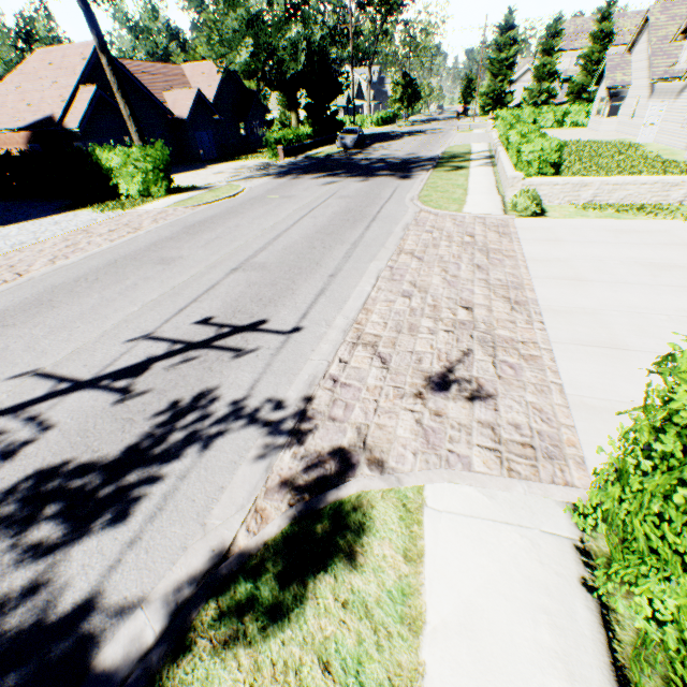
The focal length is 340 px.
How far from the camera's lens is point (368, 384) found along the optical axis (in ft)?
16.0

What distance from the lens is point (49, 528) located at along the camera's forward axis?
3.46m

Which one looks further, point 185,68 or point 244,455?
point 185,68

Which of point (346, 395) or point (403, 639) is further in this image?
point (346, 395)

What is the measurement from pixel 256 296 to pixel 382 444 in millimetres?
4778

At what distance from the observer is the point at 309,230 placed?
37.3 ft

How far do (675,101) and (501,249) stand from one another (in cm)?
2357

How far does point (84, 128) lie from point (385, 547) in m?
29.2

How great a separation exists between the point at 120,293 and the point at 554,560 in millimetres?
9276

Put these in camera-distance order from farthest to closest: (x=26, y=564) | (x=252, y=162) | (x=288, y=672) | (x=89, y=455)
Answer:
(x=252, y=162)
(x=89, y=455)
(x=26, y=564)
(x=288, y=672)

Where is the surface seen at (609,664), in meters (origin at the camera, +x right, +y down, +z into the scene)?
(1.80, 2.18, 2.33)

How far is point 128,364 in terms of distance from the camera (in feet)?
18.8

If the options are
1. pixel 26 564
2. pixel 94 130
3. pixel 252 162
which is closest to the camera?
pixel 26 564

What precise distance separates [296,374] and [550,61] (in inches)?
2408

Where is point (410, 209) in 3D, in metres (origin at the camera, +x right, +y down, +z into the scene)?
(2.47, -4.93, 12.66)

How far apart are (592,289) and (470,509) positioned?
5.81 meters

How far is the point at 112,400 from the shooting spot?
500cm

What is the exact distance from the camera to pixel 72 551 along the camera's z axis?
3.26 metres

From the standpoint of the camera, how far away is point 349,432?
4195 millimetres

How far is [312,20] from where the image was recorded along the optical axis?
96.5 ft

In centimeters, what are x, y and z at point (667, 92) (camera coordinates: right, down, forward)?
(2068, -1602, 2195)

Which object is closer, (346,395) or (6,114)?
(346,395)

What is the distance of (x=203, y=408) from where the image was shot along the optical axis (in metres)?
4.74
